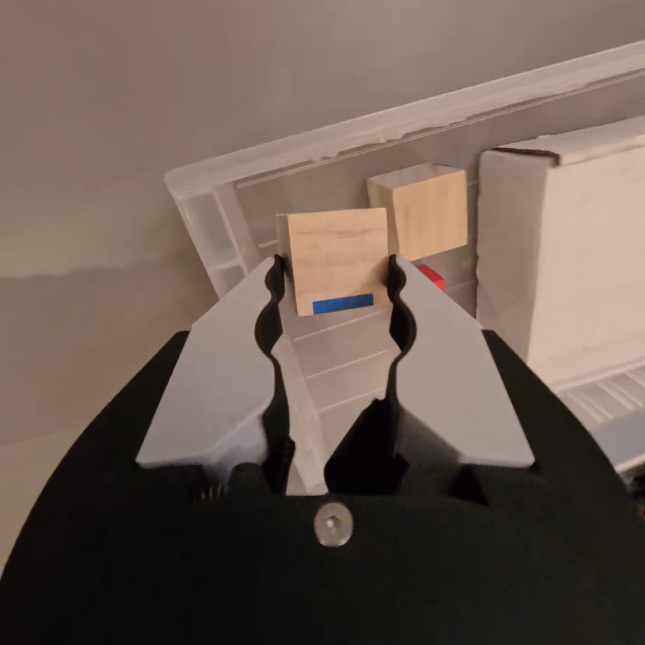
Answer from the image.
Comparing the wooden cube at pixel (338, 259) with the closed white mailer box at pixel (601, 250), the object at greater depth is the closed white mailer box.
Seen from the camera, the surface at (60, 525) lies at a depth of 0.058 m.
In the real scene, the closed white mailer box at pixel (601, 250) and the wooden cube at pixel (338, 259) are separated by 0.154 m, point to point.
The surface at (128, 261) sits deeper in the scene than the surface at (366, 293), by 0.052 m.
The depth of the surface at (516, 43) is 0.162 m.
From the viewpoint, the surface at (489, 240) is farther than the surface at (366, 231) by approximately 0.078 m.
